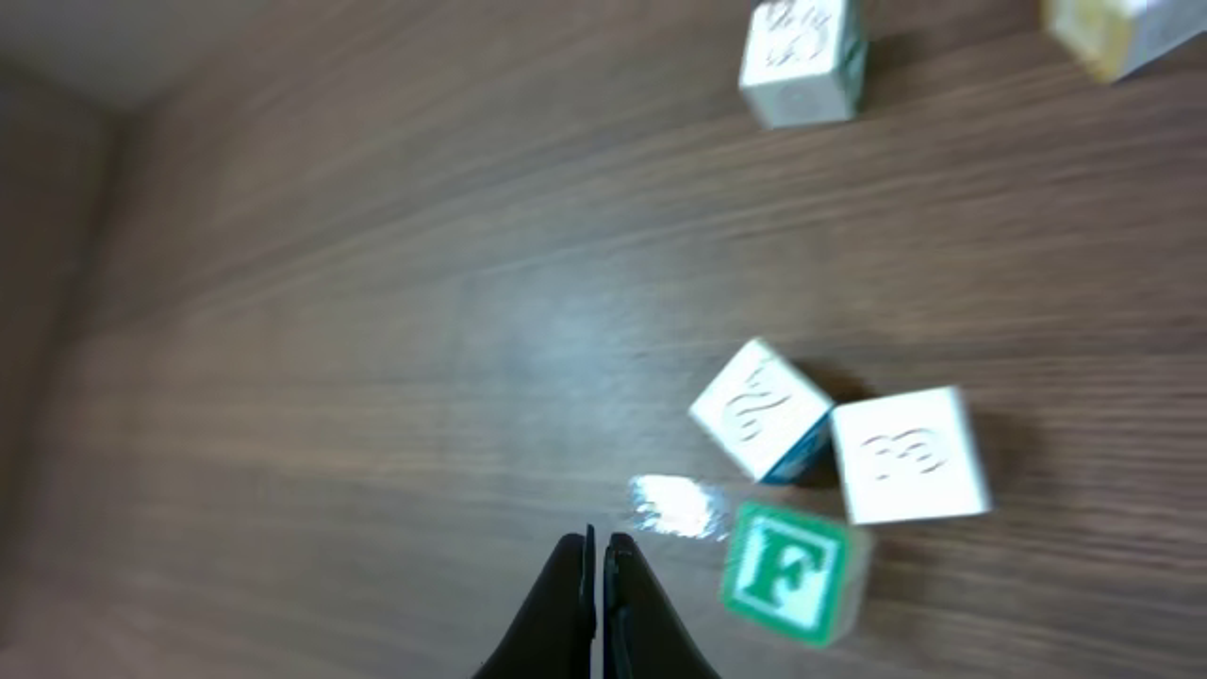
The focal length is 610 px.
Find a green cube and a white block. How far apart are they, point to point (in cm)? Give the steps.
Green cube: pixel (787, 570), depth ≈ 15.8 cm
White block: pixel (887, 463), depth ≈ 15.1 cm
Difference in the image plane ≈ 3.7 cm
Depth difference = 15.8 − 15.1 = 0.7 cm
Total distance = √(difference in the image plane² + depth difference²) = √(3.7² + 0.7²) = 3.8 cm
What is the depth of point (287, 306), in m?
0.389
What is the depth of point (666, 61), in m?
0.261
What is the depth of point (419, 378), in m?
0.301
